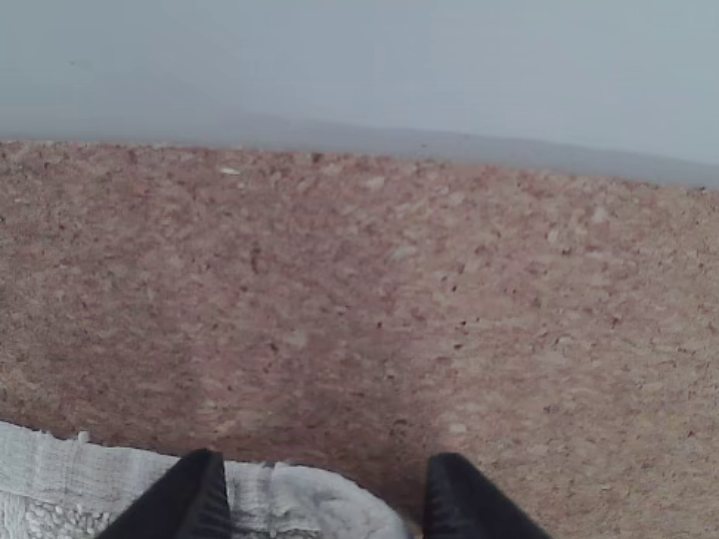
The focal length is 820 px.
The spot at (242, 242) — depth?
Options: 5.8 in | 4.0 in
4.0 in
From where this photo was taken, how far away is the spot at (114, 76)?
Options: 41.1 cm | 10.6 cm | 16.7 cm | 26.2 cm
10.6 cm
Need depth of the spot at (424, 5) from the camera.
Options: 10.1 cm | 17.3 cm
10.1 cm
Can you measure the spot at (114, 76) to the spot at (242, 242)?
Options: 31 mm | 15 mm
31 mm
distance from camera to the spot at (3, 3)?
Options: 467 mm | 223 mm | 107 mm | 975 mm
107 mm
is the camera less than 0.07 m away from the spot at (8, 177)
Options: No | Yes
No
